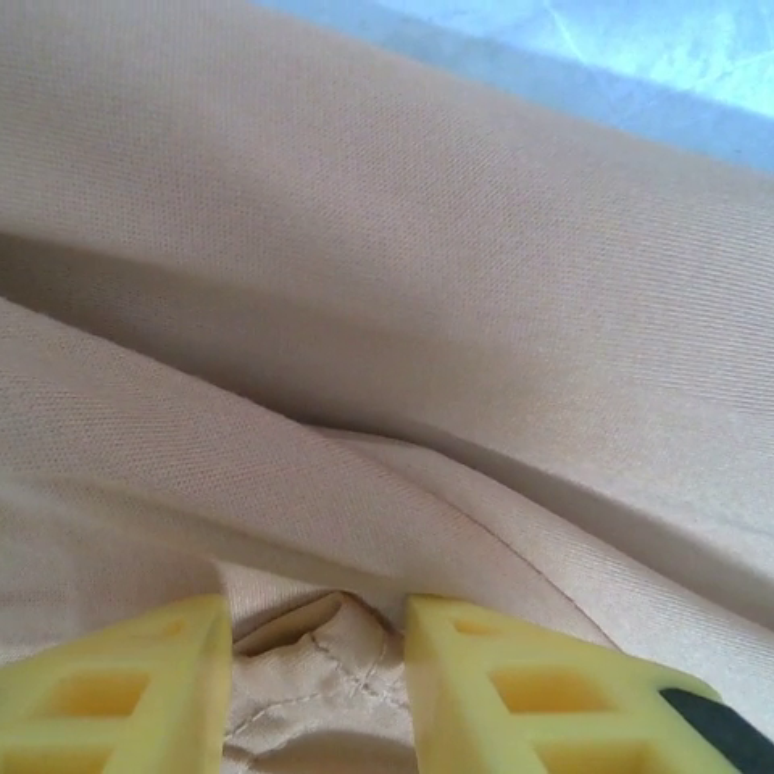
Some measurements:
How far does the camera sit from the tan cloth at (131, 245), in mm? Roughly is fine.
=> 83
So if I just push forward from here, do I pass within 30 mm of the tan cloth at (131, 245)?
=> no
